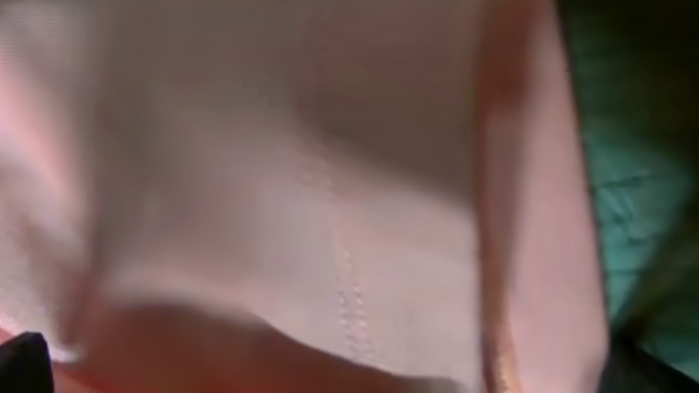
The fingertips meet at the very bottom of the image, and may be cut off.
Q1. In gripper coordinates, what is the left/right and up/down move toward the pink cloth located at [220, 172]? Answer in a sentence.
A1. The sideways and vertical offset from the gripper's axis to the pink cloth located at [220, 172] is 15 millimeters left and 33 millimeters up.

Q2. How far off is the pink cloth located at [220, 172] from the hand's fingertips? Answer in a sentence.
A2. The pink cloth located at [220, 172] lies roughly 37 millimeters from the fingertips.

